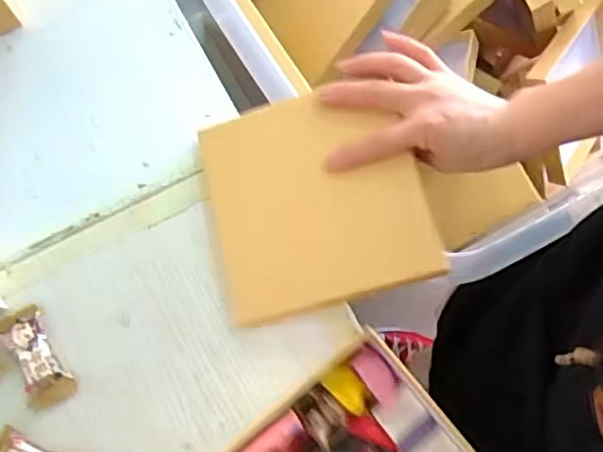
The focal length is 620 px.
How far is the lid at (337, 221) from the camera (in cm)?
49.1
